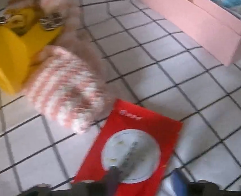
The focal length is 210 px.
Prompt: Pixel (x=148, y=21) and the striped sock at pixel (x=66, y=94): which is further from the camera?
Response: Pixel (x=148, y=21).

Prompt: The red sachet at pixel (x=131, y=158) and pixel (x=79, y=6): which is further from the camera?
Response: Pixel (x=79, y=6).

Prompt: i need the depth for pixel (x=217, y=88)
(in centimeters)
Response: 22.8 centimeters.

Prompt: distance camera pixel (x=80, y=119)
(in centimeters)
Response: 18.1 centimeters.

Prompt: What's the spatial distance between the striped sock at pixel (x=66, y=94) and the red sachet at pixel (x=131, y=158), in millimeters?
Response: 85 millimeters.

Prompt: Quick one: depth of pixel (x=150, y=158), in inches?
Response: 7.1 inches.

